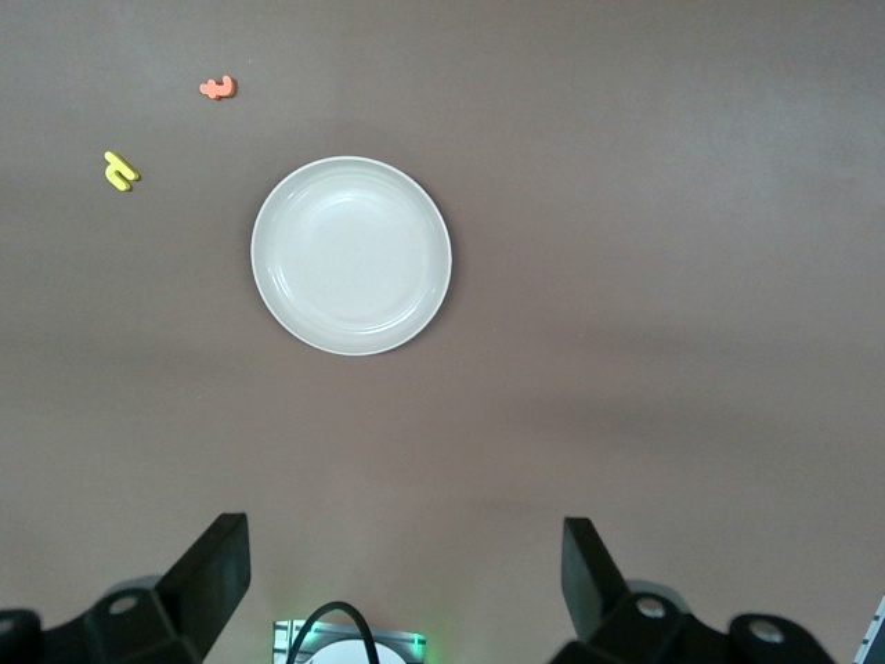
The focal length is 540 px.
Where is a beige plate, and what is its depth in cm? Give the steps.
Pixel: (351, 255)
Endpoints: (250, 256), (452, 256)
Size in pixels = 452 − 250 = 202 px
Actual size ≈ 20.2 cm
Depth = focal length × actual size ÷ size in pixels = 540 × 20.2 ÷ 202 = 54.0 cm
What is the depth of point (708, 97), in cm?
51.3
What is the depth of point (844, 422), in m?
0.606
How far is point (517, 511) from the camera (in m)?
0.636
